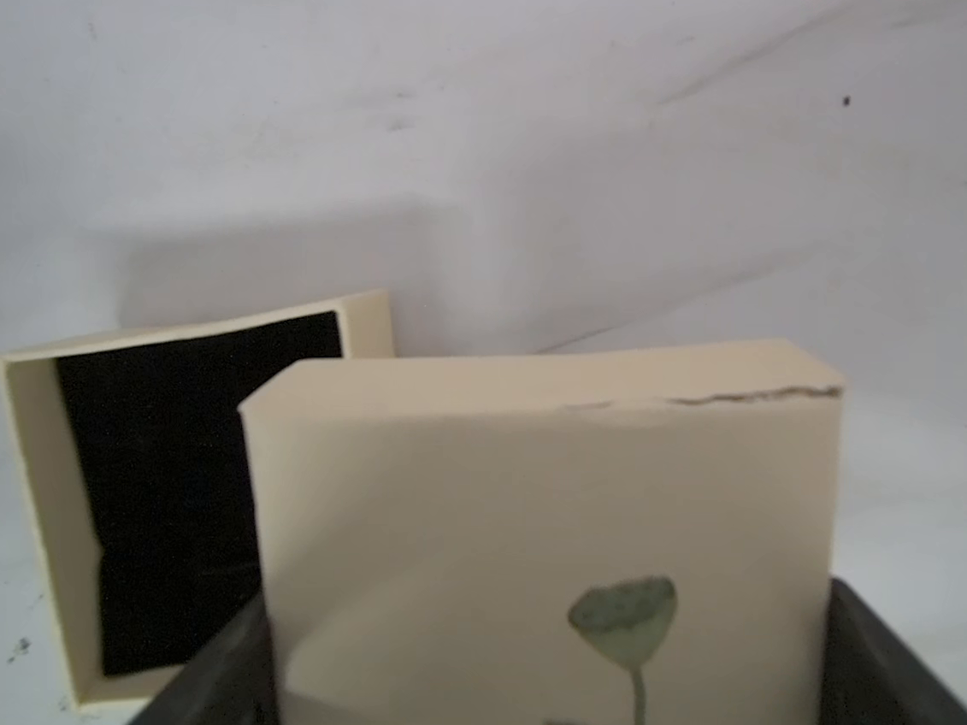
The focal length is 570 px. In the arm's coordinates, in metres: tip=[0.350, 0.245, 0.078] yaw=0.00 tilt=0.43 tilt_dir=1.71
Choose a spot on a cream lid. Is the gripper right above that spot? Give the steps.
Cream lid: pixel (533, 507)
Going straight down, the gripper lands at: (538, 633)
Error right in the picture ≈ 0.000 m
Error up in the picture ≈ 0.025 m
Picture right, in the arm's axes = (cos(yaw), sin(yaw)) = (cos(0.00), sin(0.00)) = (1.000, 0.000)
Picture up, in the arm's axes = (-sin(yaw), cos(yaw)) = (0.000, 1.000)
Move = error right * picture right + error up * picture up = 0.000 * (1.000, 0.000) + 0.025 * (0.000, 1.000) = (0.000, 0.025) m
Target = tip + move = (0.350, 0.245) + (0.000, 0.025) = (0.350, 0.270) m
Length of the move = sqrt(0.000^2 + 0.025^2) = 0.025 m
Lined up (within 0.02 m)? 0.025 >= 0.02, so no
